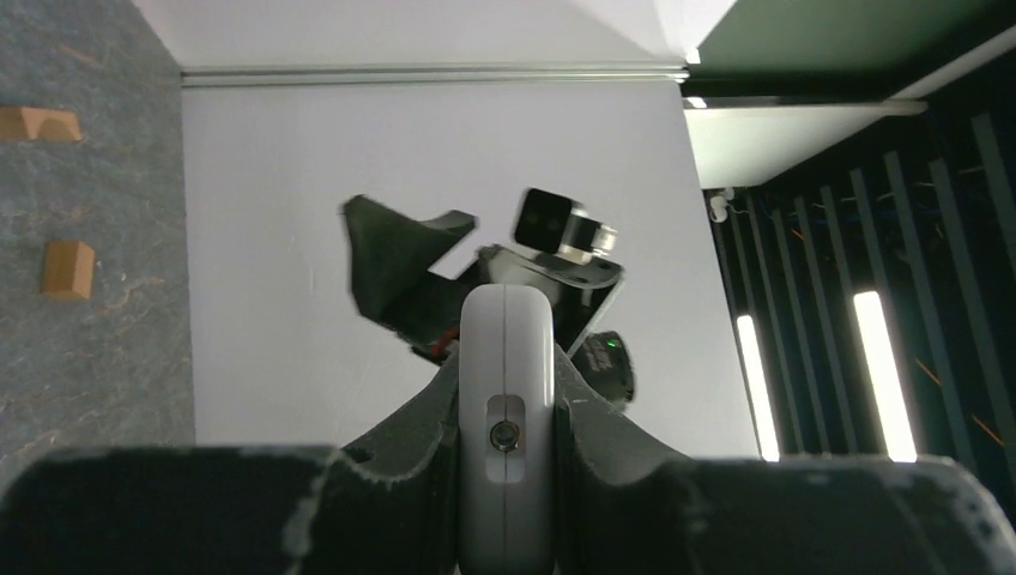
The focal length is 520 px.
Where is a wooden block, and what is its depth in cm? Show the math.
Location: (68, 254)
Opposite edges: (65, 298), (71, 241)
Span in pixels = sqrt((71 - 65)**2 + (298 - 241)**2) = 57 px
Real span ~ 5.3 cm
Depth = focal length * real span / span in pixels = 520 * 5.3 / 57 = 48.4 cm
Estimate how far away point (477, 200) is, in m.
0.946
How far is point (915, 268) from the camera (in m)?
1.734
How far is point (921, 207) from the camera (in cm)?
171.8
